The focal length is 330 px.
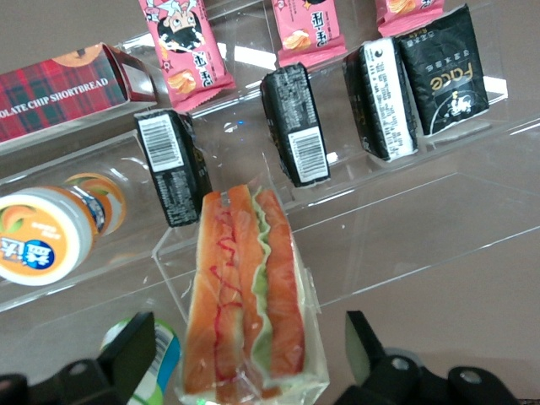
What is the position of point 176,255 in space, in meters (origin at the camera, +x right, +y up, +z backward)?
(-0.070, -0.038, -0.236)

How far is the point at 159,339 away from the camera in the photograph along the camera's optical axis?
0.205 meters

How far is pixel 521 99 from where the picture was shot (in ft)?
1.147

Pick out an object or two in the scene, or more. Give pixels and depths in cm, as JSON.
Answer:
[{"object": "sandwich", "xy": [249, 295], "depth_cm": 13.8}]

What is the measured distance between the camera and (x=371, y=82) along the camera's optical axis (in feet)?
0.653

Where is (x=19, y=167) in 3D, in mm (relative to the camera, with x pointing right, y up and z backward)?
(-257, 36, -326)

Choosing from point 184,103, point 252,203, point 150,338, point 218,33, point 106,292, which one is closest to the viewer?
point 150,338

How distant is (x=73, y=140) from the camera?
0.323 meters

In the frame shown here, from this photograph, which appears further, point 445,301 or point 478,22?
point 445,301

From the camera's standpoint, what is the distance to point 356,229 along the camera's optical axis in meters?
0.373

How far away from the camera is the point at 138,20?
1.018ft

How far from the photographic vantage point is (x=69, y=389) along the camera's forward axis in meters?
0.087

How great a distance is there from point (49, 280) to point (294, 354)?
156 millimetres

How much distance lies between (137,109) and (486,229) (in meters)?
0.403

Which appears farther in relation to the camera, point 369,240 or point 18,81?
point 369,240

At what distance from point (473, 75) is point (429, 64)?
1.36 inches

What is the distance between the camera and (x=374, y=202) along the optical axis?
36.7cm

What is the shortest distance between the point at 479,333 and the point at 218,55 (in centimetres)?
45.4
